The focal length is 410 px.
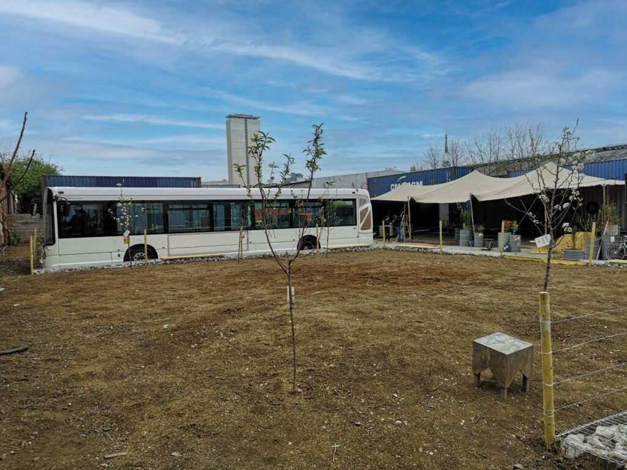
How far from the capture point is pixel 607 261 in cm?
1167

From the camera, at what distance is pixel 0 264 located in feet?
45.0

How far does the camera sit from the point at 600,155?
74.9ft

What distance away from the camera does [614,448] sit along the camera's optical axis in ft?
9.43

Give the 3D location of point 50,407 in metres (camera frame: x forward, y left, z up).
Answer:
(3.72, 2.36, -1.55)

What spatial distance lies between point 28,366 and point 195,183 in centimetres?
2442

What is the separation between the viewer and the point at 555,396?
152 inches

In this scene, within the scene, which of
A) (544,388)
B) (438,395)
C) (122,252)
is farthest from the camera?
(122,252)

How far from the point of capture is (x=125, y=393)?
399cm

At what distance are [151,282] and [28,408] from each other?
6479mm

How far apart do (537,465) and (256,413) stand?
7.16 feet

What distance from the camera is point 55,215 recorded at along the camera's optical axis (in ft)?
40.3

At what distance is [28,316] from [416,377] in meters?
6.19

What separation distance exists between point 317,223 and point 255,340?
473 inches

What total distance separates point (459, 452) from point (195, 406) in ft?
7.33

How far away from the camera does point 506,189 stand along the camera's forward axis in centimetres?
1681

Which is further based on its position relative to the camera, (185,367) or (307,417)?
(185,367)

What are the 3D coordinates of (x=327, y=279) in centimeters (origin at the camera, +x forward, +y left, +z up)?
(1007, -34, -108)

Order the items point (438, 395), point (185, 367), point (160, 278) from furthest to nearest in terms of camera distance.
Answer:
point (160, 278), point (185, 367), point (438, 395)

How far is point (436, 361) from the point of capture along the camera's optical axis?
4605 millimetres

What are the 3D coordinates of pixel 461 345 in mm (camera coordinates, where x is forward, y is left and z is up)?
(5129, -1832, -1370)

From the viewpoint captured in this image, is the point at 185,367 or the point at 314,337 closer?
the point at 185,367

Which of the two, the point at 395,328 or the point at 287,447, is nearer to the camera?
the point at 287,447
